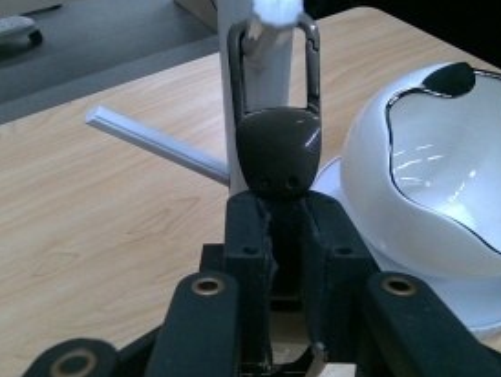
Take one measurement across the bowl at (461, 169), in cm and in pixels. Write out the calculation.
Actual span ≈ 12.1 cm
Edge pixels: (460, 63), (460, 277)
Span in pixels = 277 − 63 = 214 px
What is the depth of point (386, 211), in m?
0.21
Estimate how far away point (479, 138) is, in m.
0.27
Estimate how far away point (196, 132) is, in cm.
37.1
